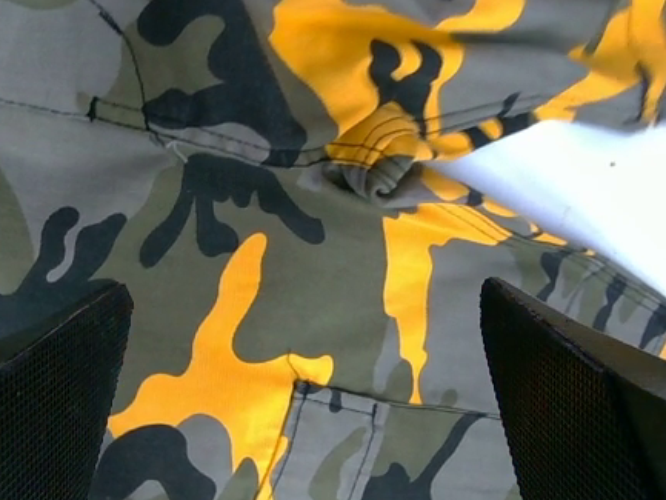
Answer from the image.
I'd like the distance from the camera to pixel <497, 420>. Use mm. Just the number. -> 384
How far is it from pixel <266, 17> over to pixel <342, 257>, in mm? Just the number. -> 119
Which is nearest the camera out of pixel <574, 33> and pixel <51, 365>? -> pixel <51, 365>
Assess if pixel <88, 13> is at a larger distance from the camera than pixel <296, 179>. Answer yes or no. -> No.
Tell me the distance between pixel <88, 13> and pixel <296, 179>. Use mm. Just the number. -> 111
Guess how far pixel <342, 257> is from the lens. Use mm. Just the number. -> 300
